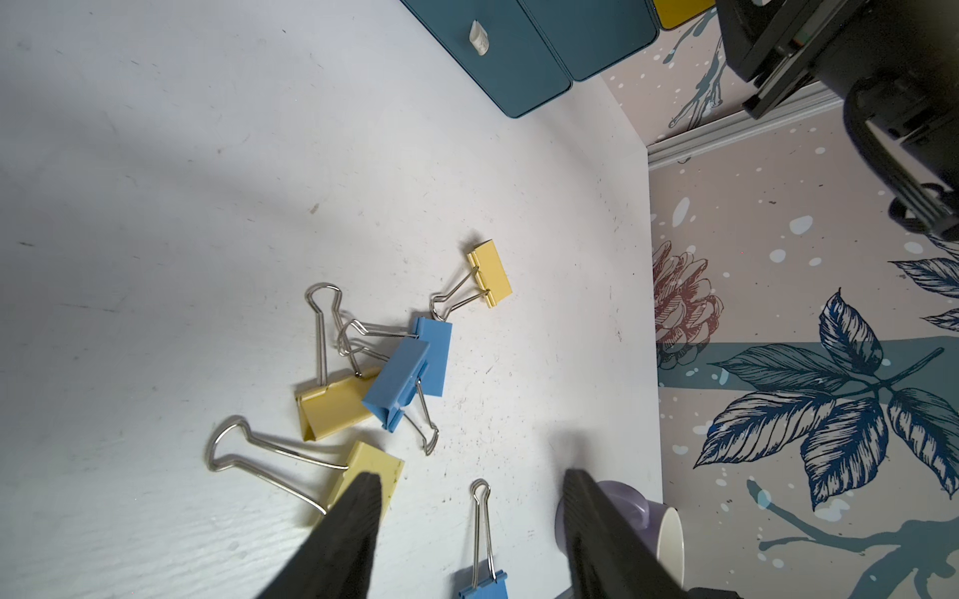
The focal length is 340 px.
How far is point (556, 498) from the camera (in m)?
0.36
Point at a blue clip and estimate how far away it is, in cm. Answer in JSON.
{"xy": [434, 331], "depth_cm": 24.8}
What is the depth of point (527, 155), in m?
0.39
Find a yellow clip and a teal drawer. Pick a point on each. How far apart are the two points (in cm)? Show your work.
Yellow clip: at (484, 256), depth ~ 29.4 cm
Teal drawer: at (517, 71), depth ~ 31.4 cm
Difference in the image plane ~ 16.7 cm
Depth difference = 31.4 - 29.4 = 2.0 cm
Distance = sqrt(difference in the image plane**2 + depth difference**2) = sqrt(16.7**2 + 2.0**2) = 16.8 cm
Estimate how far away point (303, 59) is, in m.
0.21
